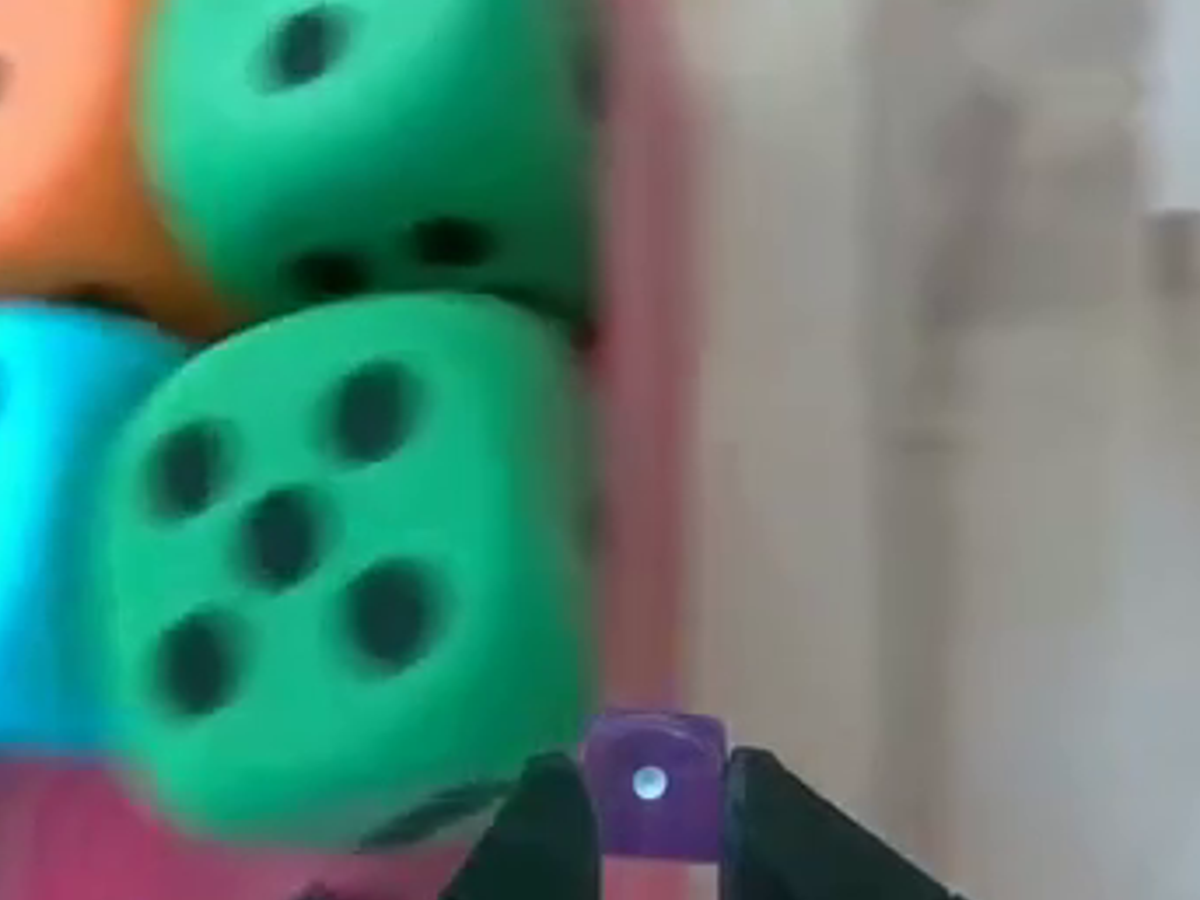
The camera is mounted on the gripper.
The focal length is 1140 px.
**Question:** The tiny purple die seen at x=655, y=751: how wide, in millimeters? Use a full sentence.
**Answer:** For the tiny purple die seen at x=655, y=751, the width is 12 mm.

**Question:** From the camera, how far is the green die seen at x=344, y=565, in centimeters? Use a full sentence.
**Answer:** In this image, the depth of the green die seen at x=344, y=565 is roughly 16.6 cm.

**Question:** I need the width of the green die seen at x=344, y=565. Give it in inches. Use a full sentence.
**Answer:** To grasp the green die seen at x=344, y=565, the gripper must open about 3.0 in.

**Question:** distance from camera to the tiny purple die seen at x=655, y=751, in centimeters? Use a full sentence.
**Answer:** The tiny purple die seen at x=655, y=751 has a depth from the camera of 10.2 cm.

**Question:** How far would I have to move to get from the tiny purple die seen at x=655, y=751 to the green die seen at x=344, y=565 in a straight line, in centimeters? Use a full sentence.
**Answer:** The actual distance between the tiny purple die seen at x=655, y=751 and the green die seen at x=344, y=565 is close to 7.8 cm.

